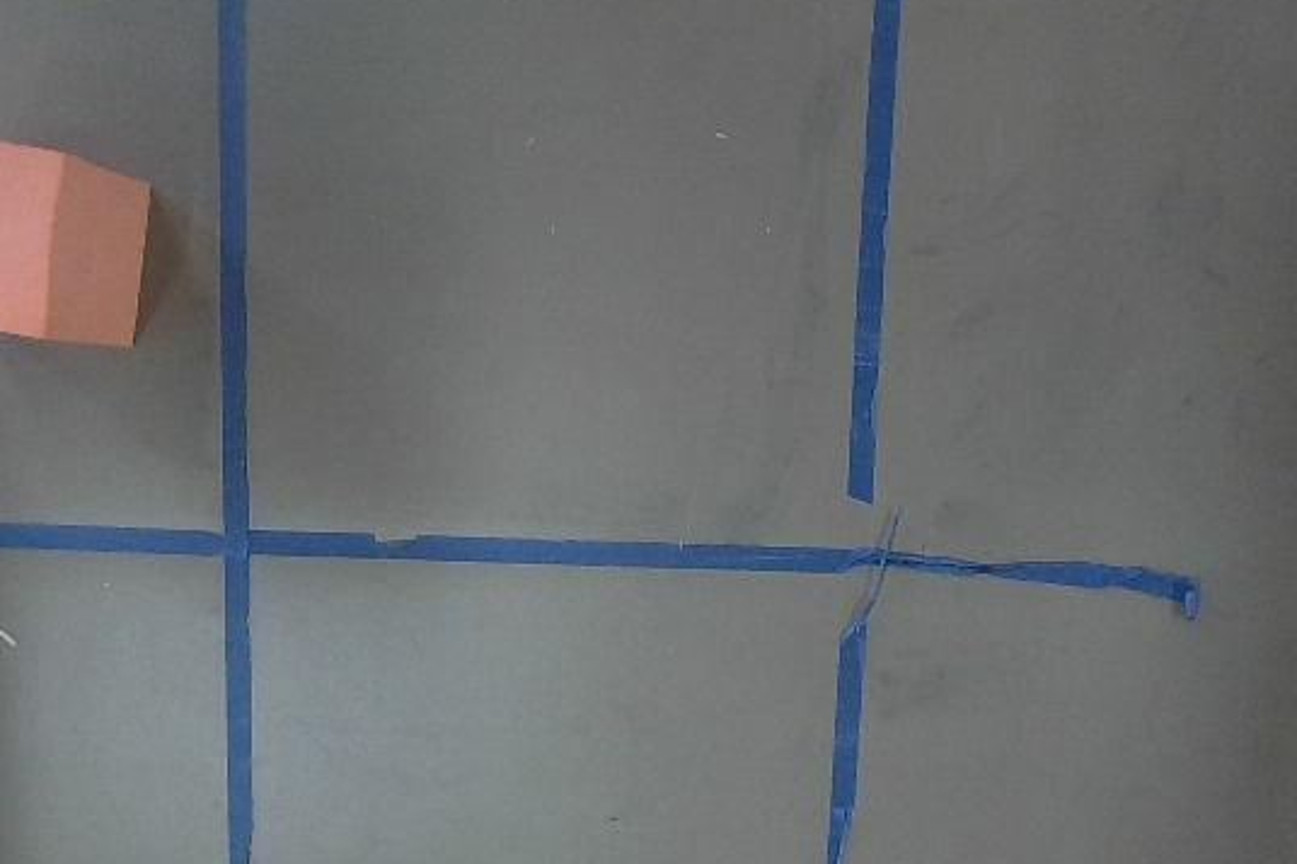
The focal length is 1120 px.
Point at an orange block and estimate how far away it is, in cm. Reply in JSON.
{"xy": [25, 235], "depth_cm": 36.6}
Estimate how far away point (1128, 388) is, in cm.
43.0
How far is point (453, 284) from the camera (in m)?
0.426
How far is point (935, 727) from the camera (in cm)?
44.9
